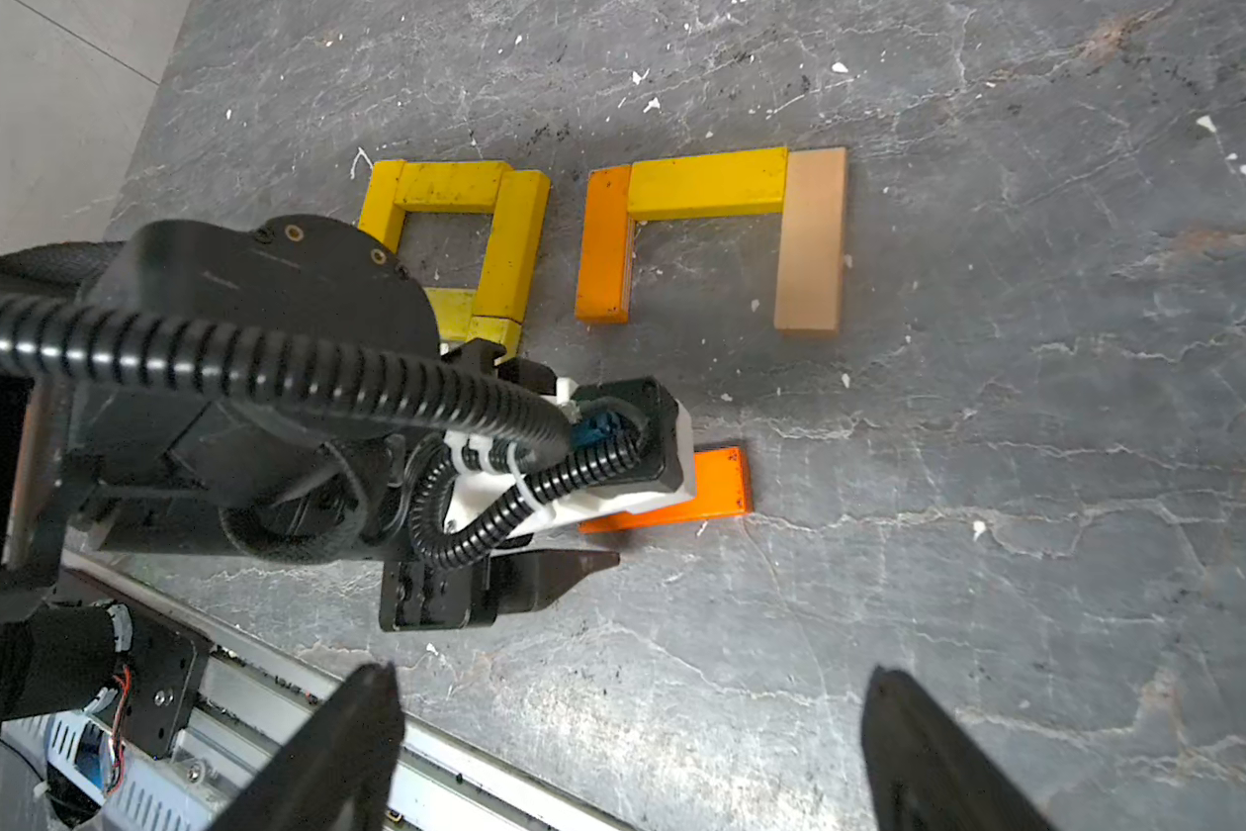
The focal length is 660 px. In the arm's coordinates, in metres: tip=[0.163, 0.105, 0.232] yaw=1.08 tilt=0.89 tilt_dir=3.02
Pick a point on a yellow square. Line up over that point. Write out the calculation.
Yellow square: at (444, 186)
Where the gripper would land: (857, 617)
Gap right in the picture ≈ -0.241 m
Gap up in the picture ≈ 0.244 m
Picture right, in the arm's axes = (cos(yaw), sin(yaw)) = (cos(1.08), sin(1.08)) = (0.471, 0.882)
Picture up, in the arm's axes = (-sin(yaw), cos(yaw)) = (-0.882, 0.471)
Move = gap right × picture right + gap up × picture up = -0.241 × (0.471, 0.882) + 0.244 × (-0.882, 0.471) = (-0.329, -0.098) m
Target = tip + move = (0.163, 0.105) + (-0.329, -0.098) = (-0.166, 0.007) m
Length of the move = √((-0.329)² + (-0.098)²) = 0.343 m
Already lined up (within 0.02 m)? 0.343 ≥ 0.02, so no
